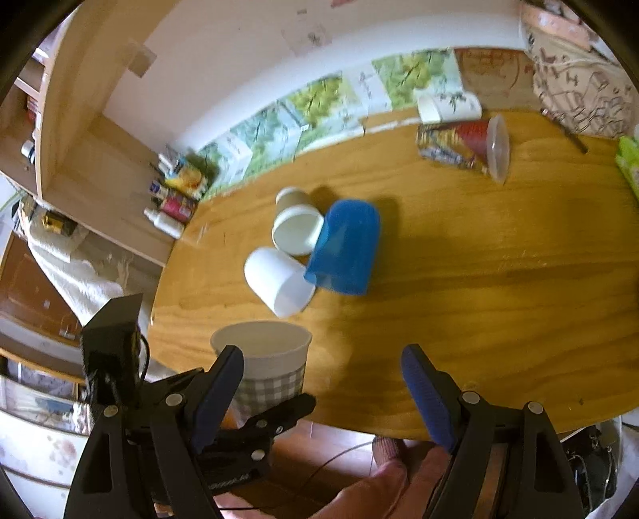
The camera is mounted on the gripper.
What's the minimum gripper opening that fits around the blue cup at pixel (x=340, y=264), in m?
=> My estimate is 0.060 m.
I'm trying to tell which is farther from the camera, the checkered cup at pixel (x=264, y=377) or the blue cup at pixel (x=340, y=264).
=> The blue cup is farther.
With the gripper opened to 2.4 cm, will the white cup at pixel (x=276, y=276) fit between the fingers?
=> nope
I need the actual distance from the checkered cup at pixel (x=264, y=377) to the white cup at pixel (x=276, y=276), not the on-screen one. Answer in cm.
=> About 14.4 cm.
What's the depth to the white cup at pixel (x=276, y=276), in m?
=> Approximately 0.266 m.
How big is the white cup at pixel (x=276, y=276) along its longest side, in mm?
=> 96 mm end to end.
